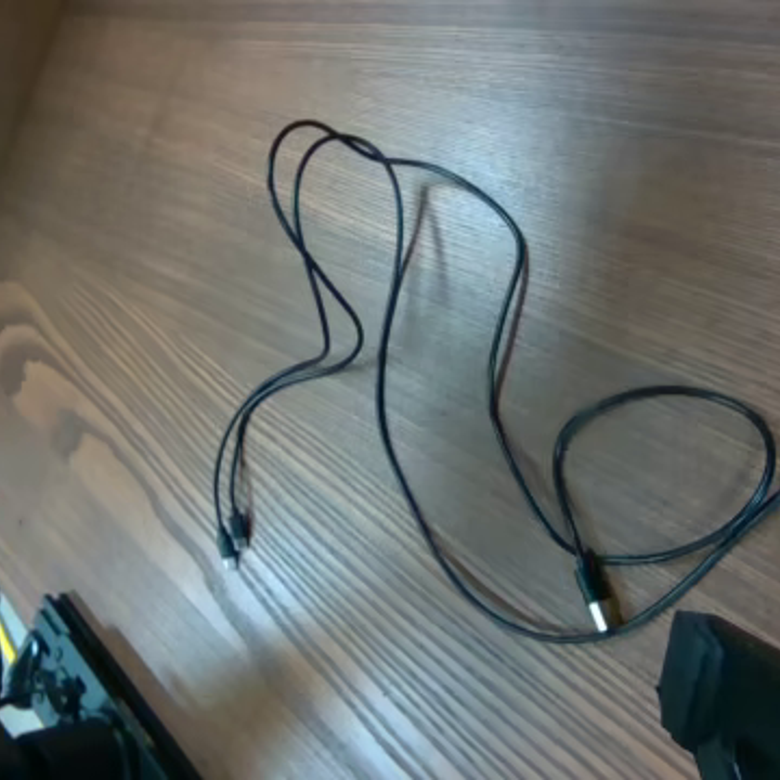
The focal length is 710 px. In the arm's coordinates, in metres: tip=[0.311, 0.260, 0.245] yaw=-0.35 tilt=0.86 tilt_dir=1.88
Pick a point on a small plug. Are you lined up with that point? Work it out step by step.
Small plug: at (594, 586)
Where the gripper would land if it went straight down: (692, 578)
Offset right in the image ≈ -0.040 m
Offset up in the image ≈ -0.004 m
Image right, in the arm's axes = (cos(yaw), sin(yaw)) = (cos(-0.35), sin(-0.35)) = (0.939, -0.343)
Image up, in the arm's axes = (-sin(yaw), cos(yaw)) = (0.343, 0.939)
Move = offset right × image right + offset up × image up = -0.040 × (0.939, -0.343) + (-0.004) × (0.343, 0.939) = (-0.039, 0.010) m
Goal = tip + move = (0.311, 0.260) + (-0.039, 0.010) = (0.272, 0.270) m
Distance to move = √((-0.039)² + 0.010²) = 0.040 m
Lined up (within 0.02 m)? 0.040 ≥ 0.02, so no
